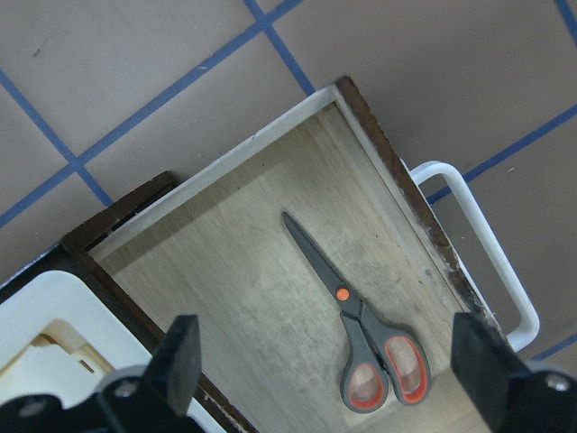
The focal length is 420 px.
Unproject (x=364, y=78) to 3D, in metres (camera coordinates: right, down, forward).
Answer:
(0.067, -0.133, 0.409)

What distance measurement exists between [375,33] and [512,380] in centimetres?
36.2

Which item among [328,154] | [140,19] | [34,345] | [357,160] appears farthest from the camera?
[140,19]

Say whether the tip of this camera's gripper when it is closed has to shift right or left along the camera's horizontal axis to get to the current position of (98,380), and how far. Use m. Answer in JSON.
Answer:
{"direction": "left", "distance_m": 0.107}

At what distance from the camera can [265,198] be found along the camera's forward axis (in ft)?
1.04

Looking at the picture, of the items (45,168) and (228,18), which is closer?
(228,18)

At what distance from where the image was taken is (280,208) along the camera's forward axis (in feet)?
1.04

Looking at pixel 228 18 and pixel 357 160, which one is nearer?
pixel 357 160

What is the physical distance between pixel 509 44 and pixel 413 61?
0.09 m

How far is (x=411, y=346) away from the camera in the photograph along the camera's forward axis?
355mm

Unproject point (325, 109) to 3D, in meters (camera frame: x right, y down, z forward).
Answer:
(0.019, -0.065, 0.260)

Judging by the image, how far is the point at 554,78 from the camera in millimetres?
410

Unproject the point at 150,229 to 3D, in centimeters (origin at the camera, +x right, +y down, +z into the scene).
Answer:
(-10.8, 1.1, 31.4)

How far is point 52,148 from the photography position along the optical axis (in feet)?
1.40

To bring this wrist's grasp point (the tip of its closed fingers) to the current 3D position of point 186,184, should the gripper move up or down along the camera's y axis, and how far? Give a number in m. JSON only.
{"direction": "up", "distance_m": 0.058}

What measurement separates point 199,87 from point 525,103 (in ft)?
1.05

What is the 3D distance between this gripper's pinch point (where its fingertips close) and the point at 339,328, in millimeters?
197

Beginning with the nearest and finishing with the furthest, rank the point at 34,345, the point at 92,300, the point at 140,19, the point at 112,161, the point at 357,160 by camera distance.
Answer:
the point at 34,345 < the point at 92,300 < the point at 357,160 < the point at 140,19 < the point at 112,161

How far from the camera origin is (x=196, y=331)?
0.461 ft

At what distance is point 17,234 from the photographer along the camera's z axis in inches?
17.72

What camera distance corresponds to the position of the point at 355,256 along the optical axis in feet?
1.09

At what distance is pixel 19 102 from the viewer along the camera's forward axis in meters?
0.41

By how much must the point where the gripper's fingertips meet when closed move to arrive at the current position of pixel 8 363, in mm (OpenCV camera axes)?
(-129, 22, 13)

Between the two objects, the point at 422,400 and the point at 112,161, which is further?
the point at 112,161

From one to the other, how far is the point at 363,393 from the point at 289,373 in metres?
0.07

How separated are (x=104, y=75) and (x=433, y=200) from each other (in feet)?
1.16

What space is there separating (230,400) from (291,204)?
17.5 centimetres
